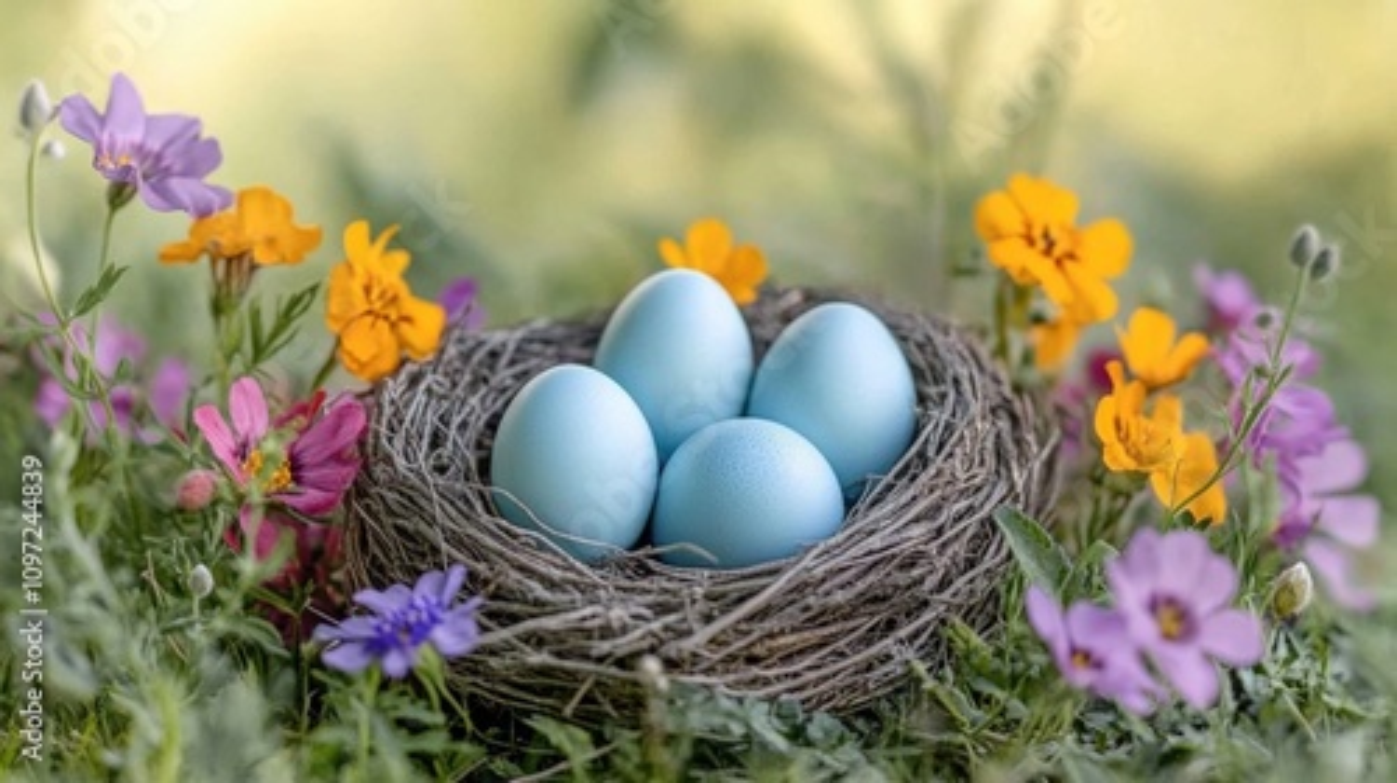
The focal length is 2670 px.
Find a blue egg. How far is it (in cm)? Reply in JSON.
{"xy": [576, 462], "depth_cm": 47.9}
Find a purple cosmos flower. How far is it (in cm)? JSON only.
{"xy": [1183, 611], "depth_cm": 42.0}
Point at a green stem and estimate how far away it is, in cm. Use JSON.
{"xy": [1258, 404], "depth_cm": 46.4}
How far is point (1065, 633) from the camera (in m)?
0.422
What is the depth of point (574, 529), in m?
0.481
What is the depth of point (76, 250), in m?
0.628
